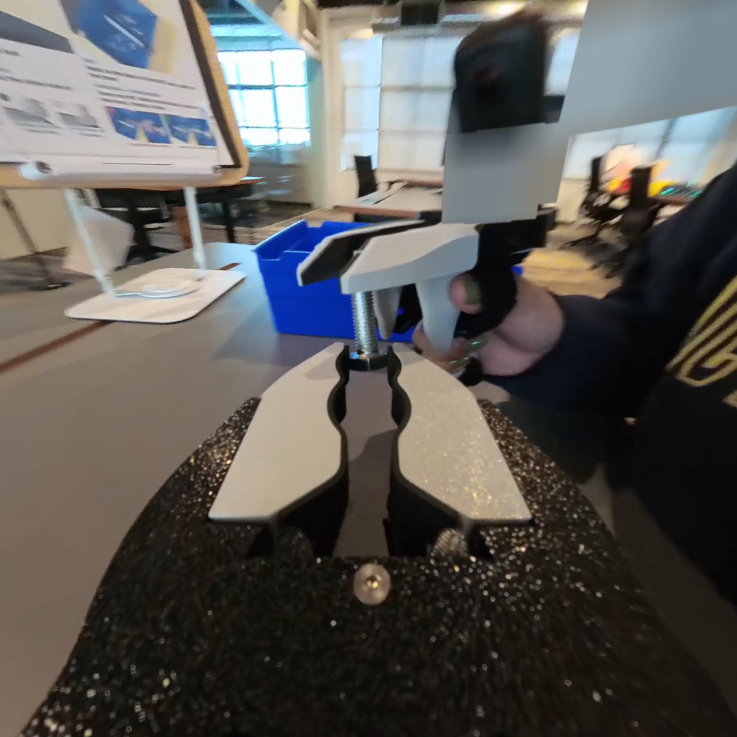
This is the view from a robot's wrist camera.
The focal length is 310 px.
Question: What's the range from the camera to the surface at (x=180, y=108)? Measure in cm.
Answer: roughly 42.1 cm

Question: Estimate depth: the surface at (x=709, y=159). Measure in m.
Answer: roughly 4.605 m

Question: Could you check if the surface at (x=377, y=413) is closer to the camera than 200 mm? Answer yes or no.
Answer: no

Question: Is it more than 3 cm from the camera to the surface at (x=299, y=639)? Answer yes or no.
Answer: yes

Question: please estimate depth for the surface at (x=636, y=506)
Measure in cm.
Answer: roughly 20.4 cm

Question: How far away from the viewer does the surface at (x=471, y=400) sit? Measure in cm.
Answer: roughly 9.5 cm

